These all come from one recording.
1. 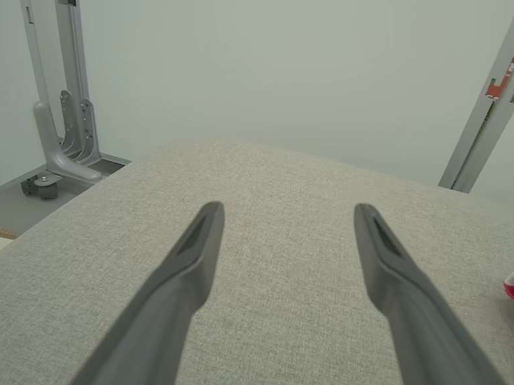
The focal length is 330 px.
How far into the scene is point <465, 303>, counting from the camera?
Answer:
262 mm
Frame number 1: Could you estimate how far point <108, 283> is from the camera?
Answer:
257 mm
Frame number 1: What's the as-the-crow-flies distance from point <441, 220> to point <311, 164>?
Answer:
188 mm
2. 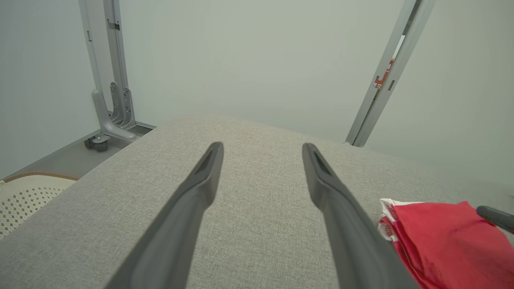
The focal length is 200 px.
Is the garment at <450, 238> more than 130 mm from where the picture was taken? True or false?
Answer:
true
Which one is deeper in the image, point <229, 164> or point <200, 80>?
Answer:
point <200, 80>
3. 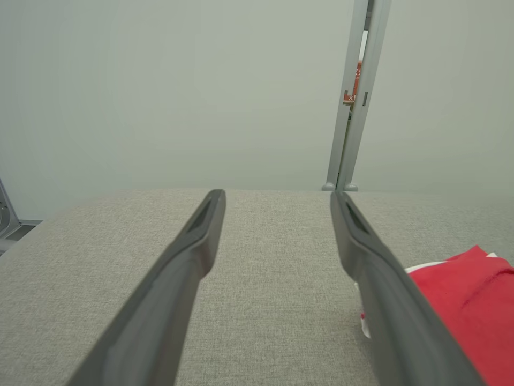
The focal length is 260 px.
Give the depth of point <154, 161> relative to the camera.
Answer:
741 mm
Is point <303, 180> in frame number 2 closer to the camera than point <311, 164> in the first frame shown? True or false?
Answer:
true
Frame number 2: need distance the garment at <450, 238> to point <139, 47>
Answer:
1012 mm
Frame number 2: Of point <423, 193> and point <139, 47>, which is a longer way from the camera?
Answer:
point <139, 47>
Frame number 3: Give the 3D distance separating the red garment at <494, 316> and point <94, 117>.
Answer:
832 mm
